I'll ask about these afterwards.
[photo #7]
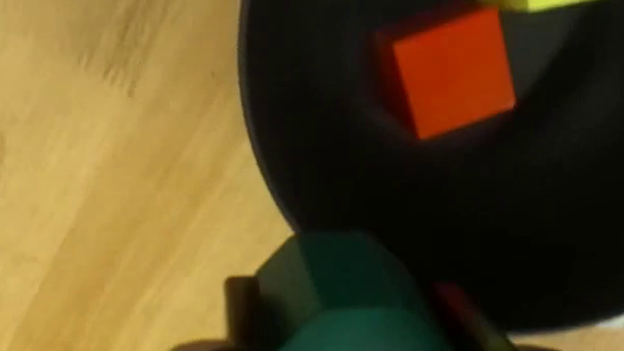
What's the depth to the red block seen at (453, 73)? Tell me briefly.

Depth: 246 millimetres.

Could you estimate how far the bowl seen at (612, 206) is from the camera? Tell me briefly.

Approximately 261 millimetres.

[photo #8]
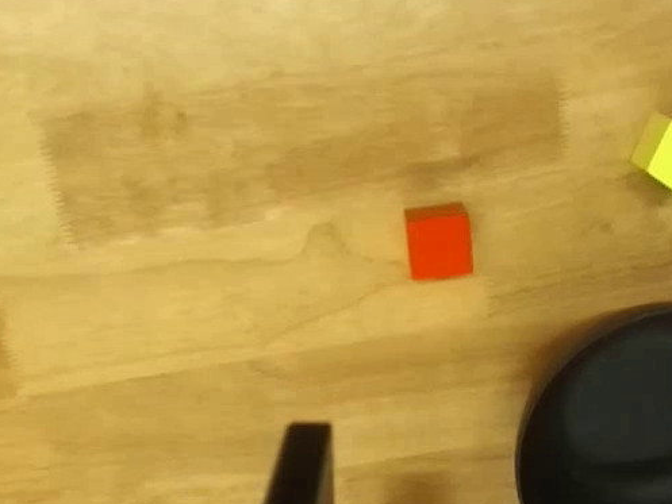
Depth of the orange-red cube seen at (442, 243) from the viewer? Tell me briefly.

Somewhere near 527 millimetres.

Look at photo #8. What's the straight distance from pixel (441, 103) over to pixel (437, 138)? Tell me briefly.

The distance is about 18 millimetres.

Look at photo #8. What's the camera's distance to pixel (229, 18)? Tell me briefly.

About 518 millimetres from the camera.

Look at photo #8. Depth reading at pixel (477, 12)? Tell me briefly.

Looks like 514 millimetres.

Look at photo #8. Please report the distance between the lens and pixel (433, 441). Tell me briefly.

Roughly 574 millimetres from the viewpoint.

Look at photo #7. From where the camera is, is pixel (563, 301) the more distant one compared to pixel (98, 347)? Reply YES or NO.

NO

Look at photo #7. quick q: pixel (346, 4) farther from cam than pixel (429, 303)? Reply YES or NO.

YES

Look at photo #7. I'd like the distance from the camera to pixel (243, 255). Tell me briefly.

Close to 282 millimetres.

